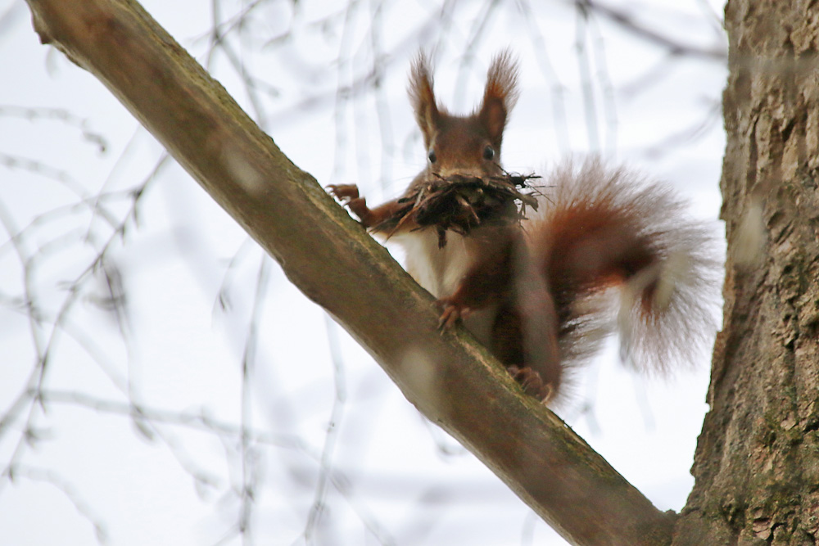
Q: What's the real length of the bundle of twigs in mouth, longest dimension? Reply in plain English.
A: Around 3.4 inches, longest side.
